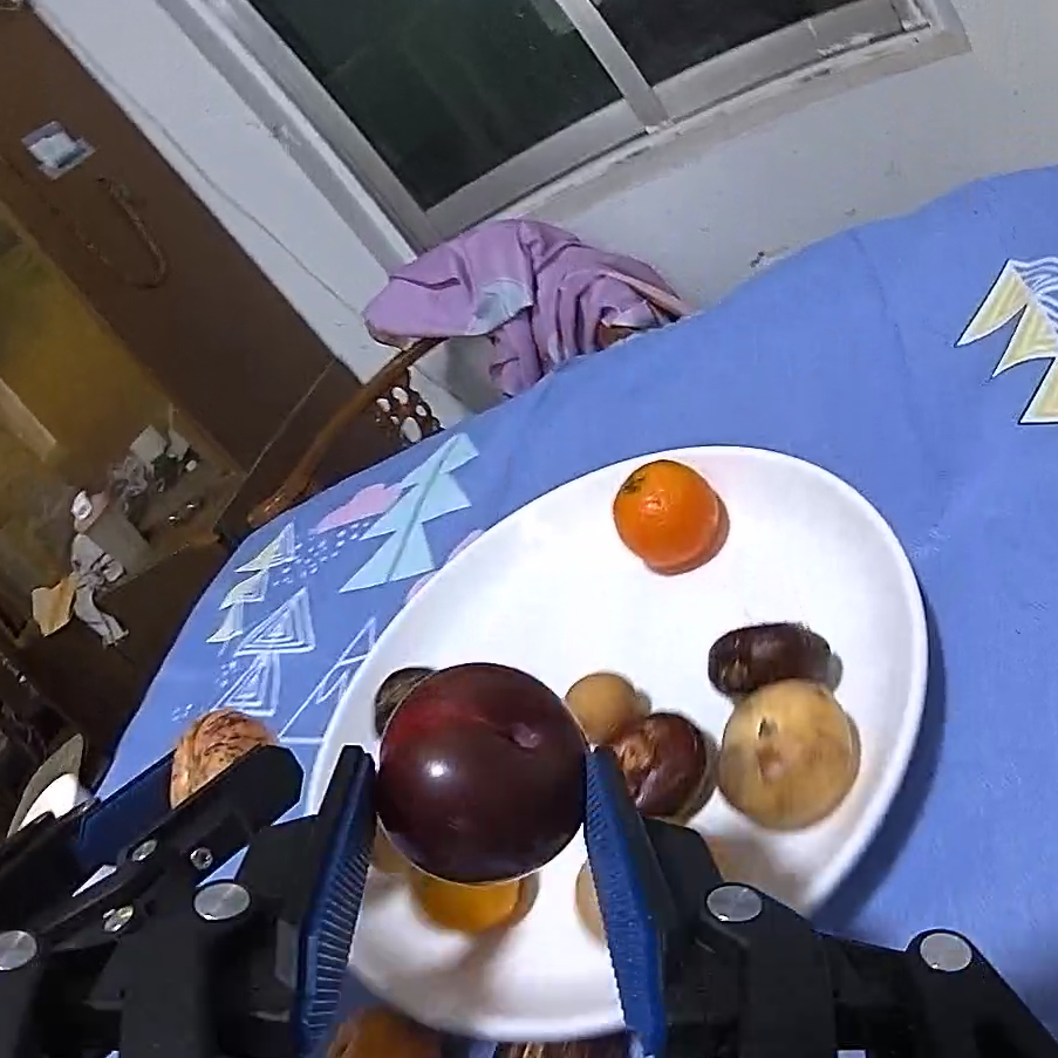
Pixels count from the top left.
Is the orange located at (x=668, y=518) too wide to be grasped by fingers that can open only to 1in?
(1) No
(2) Yes
(2) Yes
How far should the white plate located at (x=545, y=592) move left/right, up/down and forward/back, in the camera's frame, to reach where the orange located at (x=668, y=518) is?
(1) 1.8in right, then 1.2in up, then 2.3in back
(2) 1.8in left, then 1.2in up, then 2.3in back
(3) 1.8in left, then 1.2in down, then 2.3in back
(4) 1.8in right, then 1.2in down, then 2.3in back
(1) 1.8in right, then 1.2in up, then 2.3in back
